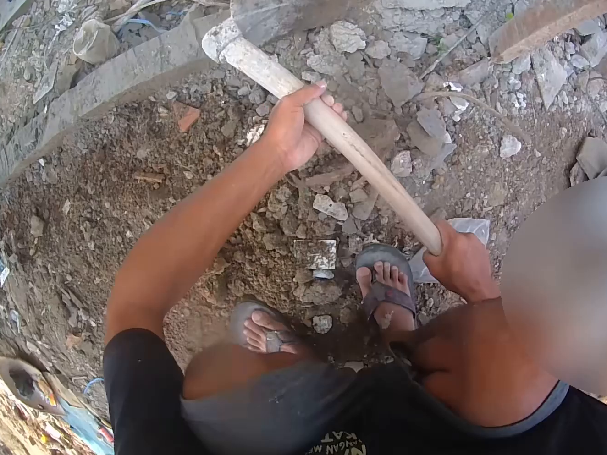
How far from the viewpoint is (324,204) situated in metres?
0.495

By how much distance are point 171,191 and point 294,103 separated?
15.42 inches

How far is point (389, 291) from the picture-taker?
53.4cm

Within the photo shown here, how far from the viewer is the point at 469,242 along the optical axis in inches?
13.91

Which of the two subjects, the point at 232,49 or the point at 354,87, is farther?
the point at 354,87

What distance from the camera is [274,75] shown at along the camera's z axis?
34.2cm

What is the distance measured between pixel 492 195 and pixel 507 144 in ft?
0.408

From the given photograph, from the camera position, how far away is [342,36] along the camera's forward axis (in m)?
0.431

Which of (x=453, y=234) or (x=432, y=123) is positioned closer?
(x=453, y=234)

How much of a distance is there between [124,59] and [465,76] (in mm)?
752

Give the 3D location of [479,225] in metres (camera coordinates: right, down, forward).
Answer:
(0.363, -0.002, 0.504)

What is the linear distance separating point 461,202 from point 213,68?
0.627 meters

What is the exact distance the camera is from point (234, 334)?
0.572 meters

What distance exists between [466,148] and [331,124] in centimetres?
33.9

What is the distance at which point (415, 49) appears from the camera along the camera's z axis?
0.475 m

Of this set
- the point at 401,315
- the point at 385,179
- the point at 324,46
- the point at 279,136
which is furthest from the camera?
the point at 401,315

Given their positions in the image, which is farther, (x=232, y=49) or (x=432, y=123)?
(x=432, y=123)

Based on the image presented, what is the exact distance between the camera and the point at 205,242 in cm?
30.2

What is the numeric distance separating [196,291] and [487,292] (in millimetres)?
561

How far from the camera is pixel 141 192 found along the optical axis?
57.7 centimetres

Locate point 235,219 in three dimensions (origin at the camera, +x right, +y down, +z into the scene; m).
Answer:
(-0.081, -0.009, 0.328)

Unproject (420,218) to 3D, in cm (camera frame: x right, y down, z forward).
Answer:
(16.2, -1.1, 37.0)

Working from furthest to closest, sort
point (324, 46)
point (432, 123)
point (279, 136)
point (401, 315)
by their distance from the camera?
point (401, 315) > point (324, 46) > point (432, 123) > point (279, 136)
